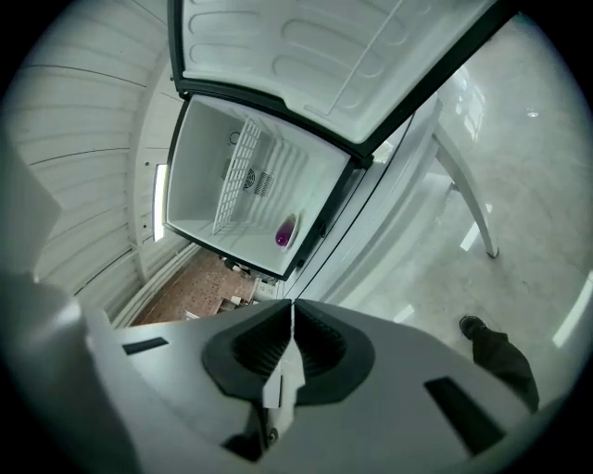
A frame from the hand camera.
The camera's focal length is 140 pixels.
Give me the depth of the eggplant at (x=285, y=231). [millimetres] Close to 422 mm.
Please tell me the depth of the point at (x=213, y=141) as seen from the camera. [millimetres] Roughly 371 mm from the viewpoint.
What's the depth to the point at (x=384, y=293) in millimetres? Close to 178 mm.
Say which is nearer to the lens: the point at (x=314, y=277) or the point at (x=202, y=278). The point at (x=314, y=277) is closer.
